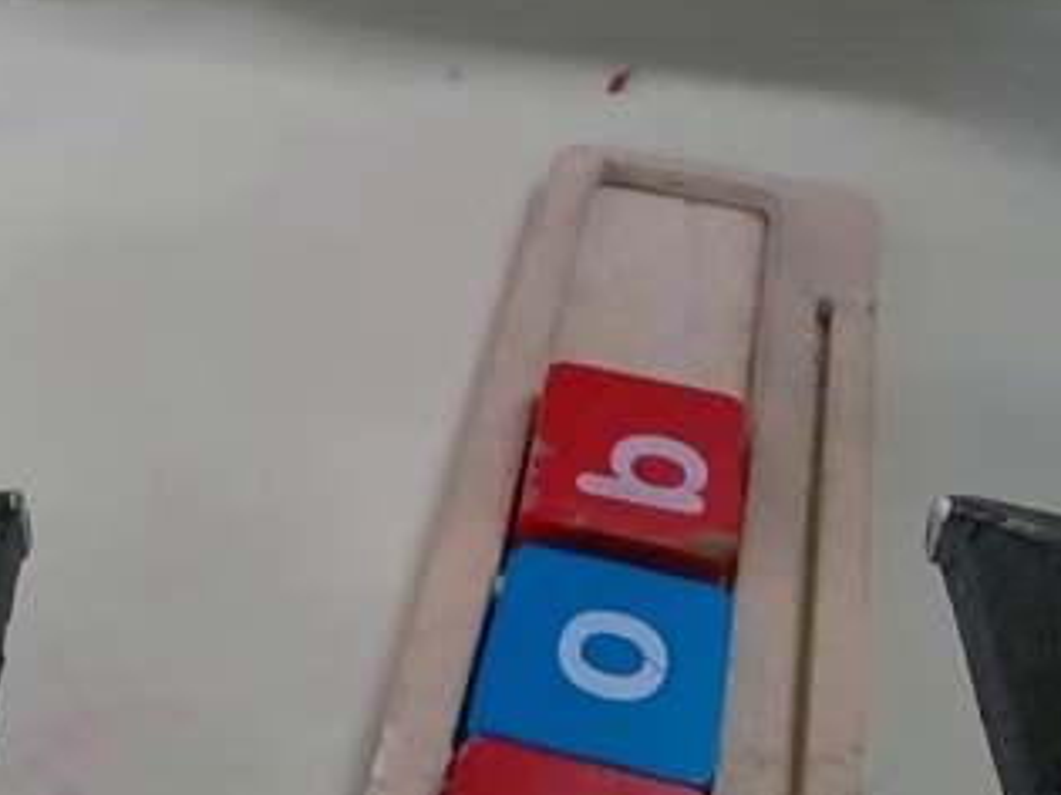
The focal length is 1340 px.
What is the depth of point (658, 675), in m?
0.170
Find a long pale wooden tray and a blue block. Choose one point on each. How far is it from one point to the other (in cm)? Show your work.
Long pale wooden tray: at (665, 271), depth ≈ 23.5 cm
Blue block: at (604, 661), depth ≈ 17.2 cm
Gap in the image plane ≈ 6.3 cm
Depth gap = 23.5 - 17.2 = 6.3 cm
Straight-line distance = sqrt(gap in the image plane^2 + depth gap^2) = sqrt(6.3^2 + 6.3^2) = 8.9 cm
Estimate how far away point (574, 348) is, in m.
0.221
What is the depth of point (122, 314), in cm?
23.1
